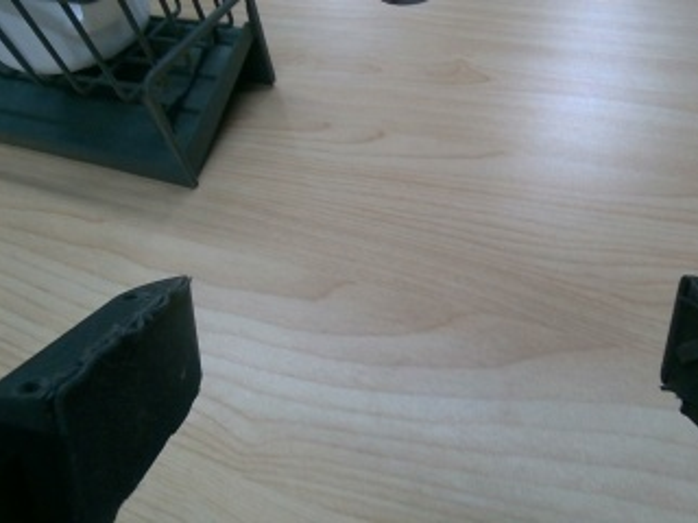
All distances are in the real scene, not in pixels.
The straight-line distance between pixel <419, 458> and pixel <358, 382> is 1.4 inches.
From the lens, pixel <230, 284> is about 8.5 inches away.
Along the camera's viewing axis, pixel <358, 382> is 7.1 inches out.
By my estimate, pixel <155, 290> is 3.2 inches from the camera.
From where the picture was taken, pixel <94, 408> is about 2.5 inches away.
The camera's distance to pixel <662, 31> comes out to 11.0 inches.
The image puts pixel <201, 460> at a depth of 6.8 inches.
